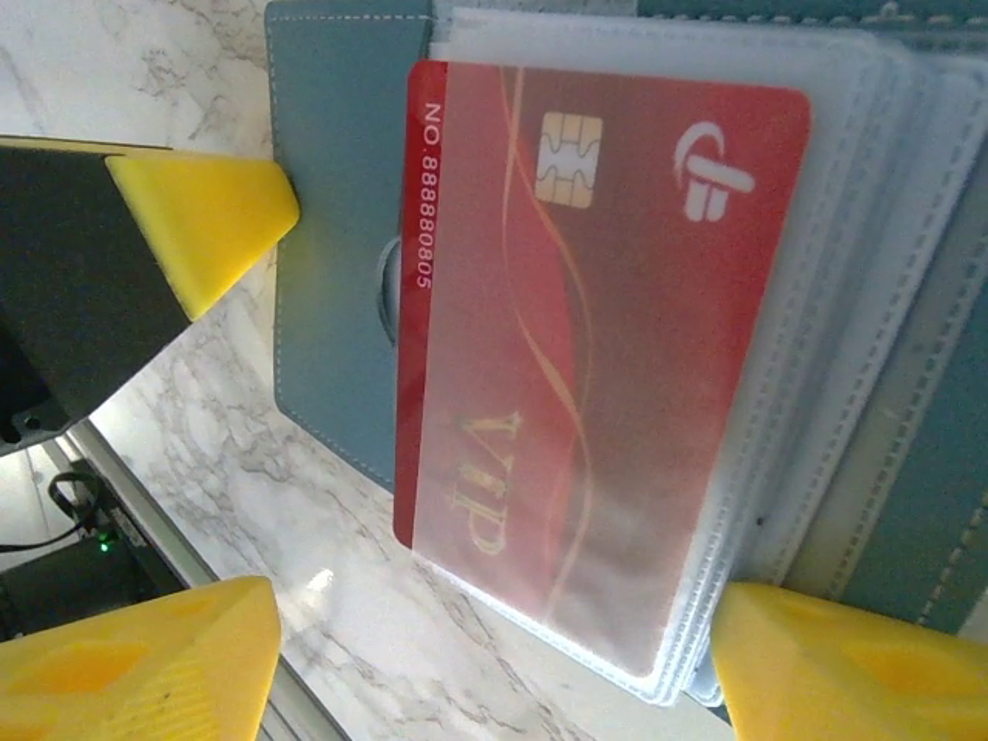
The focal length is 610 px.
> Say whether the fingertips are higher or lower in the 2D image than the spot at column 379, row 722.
Higher.
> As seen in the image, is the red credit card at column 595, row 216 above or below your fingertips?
Above.
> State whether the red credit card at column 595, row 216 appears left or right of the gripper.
Right.
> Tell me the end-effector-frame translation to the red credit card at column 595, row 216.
1.2 cm to the right, 5.8 cm up and 0.9 cm forward.
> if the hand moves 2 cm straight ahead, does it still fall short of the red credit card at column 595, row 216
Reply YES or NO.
NO.
